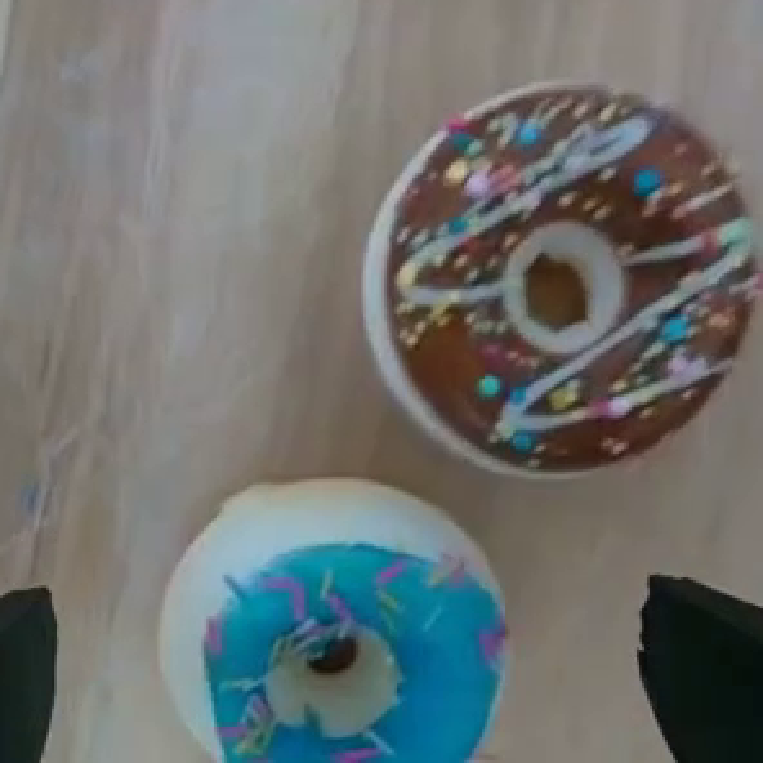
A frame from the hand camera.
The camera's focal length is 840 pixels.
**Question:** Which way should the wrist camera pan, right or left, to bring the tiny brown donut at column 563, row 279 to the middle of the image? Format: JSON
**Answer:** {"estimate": "right"}

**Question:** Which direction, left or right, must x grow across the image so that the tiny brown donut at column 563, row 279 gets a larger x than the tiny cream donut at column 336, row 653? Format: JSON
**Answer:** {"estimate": "right"}

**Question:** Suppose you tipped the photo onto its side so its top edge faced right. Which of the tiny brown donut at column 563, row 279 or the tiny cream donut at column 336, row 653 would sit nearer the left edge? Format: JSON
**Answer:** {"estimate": "the tiny cream donut"}

